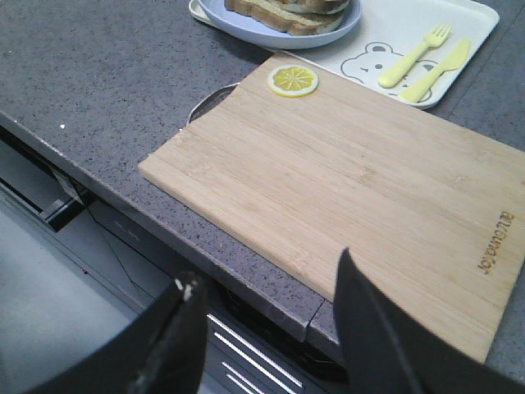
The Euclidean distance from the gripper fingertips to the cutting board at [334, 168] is 0.283 m.
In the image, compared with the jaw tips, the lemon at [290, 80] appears higher.
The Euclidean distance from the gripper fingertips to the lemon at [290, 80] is 0.382 m.
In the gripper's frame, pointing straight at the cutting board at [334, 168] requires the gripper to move down.
